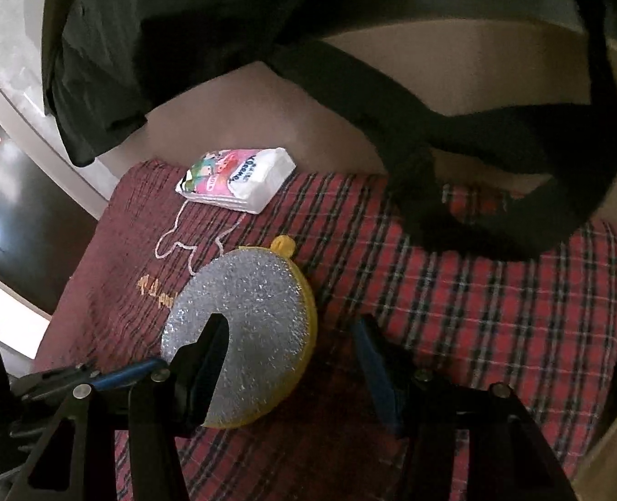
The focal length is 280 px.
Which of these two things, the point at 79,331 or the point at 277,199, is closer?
the point at 277,199

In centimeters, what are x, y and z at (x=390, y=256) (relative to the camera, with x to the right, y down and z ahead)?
(4.2, 0.3, 14.1)

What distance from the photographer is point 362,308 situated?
133 millimetres

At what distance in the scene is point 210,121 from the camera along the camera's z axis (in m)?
0.22

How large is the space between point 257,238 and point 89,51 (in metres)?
0.23

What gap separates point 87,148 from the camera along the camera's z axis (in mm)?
326

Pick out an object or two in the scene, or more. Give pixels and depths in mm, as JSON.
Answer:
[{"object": "black garment", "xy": [200, 29], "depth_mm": 94}]

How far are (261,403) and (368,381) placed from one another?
5.0cm

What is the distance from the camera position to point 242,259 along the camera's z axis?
16.3 cm

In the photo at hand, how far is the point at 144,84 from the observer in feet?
0.54

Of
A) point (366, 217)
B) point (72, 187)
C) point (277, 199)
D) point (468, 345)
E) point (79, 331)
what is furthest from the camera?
point (72, 187)

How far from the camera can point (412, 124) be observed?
0.355 ft

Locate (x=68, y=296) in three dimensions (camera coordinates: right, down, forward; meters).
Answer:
(-0.379, 0.076, 0.321)

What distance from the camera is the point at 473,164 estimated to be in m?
0.12

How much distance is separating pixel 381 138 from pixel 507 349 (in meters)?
0.11

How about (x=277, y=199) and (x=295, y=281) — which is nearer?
(x=295, y=281)

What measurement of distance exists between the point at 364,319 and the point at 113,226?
1.281ft

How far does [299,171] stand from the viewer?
215 mm
